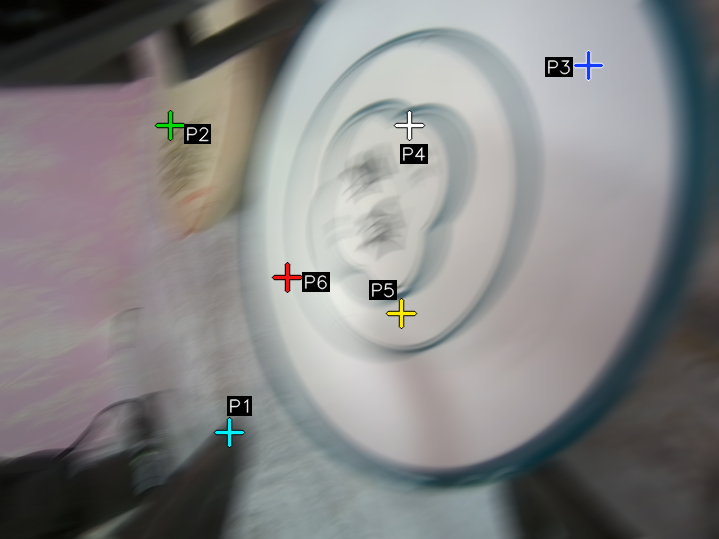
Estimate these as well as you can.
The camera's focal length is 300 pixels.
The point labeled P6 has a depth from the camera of 17.1 cm.
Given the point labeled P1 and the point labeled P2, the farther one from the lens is the point labeled P2.
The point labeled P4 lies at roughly 11.5 cm from the camera.
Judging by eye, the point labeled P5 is 11.9 cm from the camera.
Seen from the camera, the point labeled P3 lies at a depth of 6.5 cm.
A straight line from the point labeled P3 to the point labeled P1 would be 12.7 cm long.
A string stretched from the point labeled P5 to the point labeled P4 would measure 6.8 cm.
